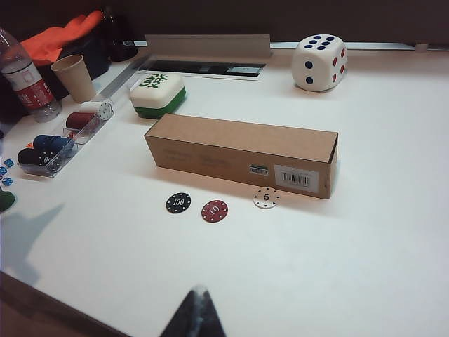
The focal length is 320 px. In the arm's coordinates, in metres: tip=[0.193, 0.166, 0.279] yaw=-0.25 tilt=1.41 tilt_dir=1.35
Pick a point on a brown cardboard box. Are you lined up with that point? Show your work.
Brown cardboard box: at (242, 154)
Spot straight below the gripper: below the picture
Offset right in the picture: about -0.015 m
Offset up in the picture: about 0.304 m
Picture right, in the arm's axes = (cos(yaw), sin(yaw)) = (cos(-0.25), sin(-0.25)) = (0.969, -0.247)
Picture up, in the arm's axes = (-sin(yaw), cos(yaw)) = (0.247, 0.969)
Move = offset right * picture right + offset up * picture up = -0.015 * (0.969, -0.247) + 0.304 * (0.247, 0.969) = (0.061, 0.298) m
Target = tip + move = (0.193, 0.166) + (0.061, 0.298) = (0.254, 0.464) m
Length of the move = sqrt(0.061^2 + 0.298^2) = 0.304 m
Lined up (within 0.02 m)? 0.304 >= 0.02, so no
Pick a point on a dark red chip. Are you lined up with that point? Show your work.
Dark red chip: at (215, 211)
Spot straight below the gripper: below the picture
Offset right in the picture: about -0.063 m
Offset up in the picture: about 0.255 m
Picture right, in the arm's axes = (cos(yaw), sin(yaw)) = (cos(-0.25), sin(-0.25)) = (0.969, -0.247)
Picture up, in the arm's axes = (-sin(yaw), cos(yaw)) = (0.247, 0.969)
Move = offset right * picture right + offset up * picture up = -0.063 * (0.969, -0.247) + 0.255 * (0.247, 0.969) = (0.002, 0.263) m
Target = tip + move = (0.193, 0.166) + (0.002, 0.263) = (0.195, 0.429) m
Length of the move = sqrt(0.002^2 + 0.263^2) = 0.263 m
Lined up (within 0.02 m)? 0.263 >= 0.02, so no
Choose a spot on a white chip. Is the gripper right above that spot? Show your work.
White chip: at (266, 199)
Spot straight below the gripper: below the picture
Offset right in the picture: about 0.010 m
Offset up in the picture: about 0.269 m
Picture right, in the arm's axes = (cos(yaw), sin(yaw)) = (cos(-0.25), sin(-0.25)) = (0.969, -0.247)
Picture up, in the arm's axes = (-sin(yaw), cos(yaw)) = (0.247, 0.969)
Move = offset right * picture right + offset up * picture up = 0.010 * (0.969, -0.247) + 0.269 * (0.247, 0.969) = (0.076, 0.258) m
Target = tip + move = (0.193, 0.166) + (0.076, 0.258) = (0.269, 0.424) m
Length of the move = sqrt(0.076^2 + 0.258^2) = 0.269 m
Lined up (within 0.02 m)? 0.269 >= 0.02, so no
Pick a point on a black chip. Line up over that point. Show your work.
Black chip: at (179, 203)
Spot straight below the gripper: below the picture
Offset right in the picture: about -0.120 m
Offset up in the picture: about 0.278 m
Picture right, in the arm's axes = (cos(yaw), sin(yaw)) = (cos(-0.25), sin(-0.25)) = (0.969, -0.247)
Picture up, in the arm's axes = (-sin(yaw), cos(yaw)) = (0.247, 0.969)
Move = offset right * picture right + offset up * picture up = -0.120 * (0.969, -0.247) + 0.278 * (0.247, 0.969) = (-0.048, 0.299) m
Target = tip + move = (0.193, 0.166) + (-0.048, 0.299) = (0.145, 0.465) m
Length of the move = sqrt((-0.048)^2 + 0.299^2) = 0.303 m
Lined up before moving (within 0.02 m)? 0.303 >= 0.02, so no
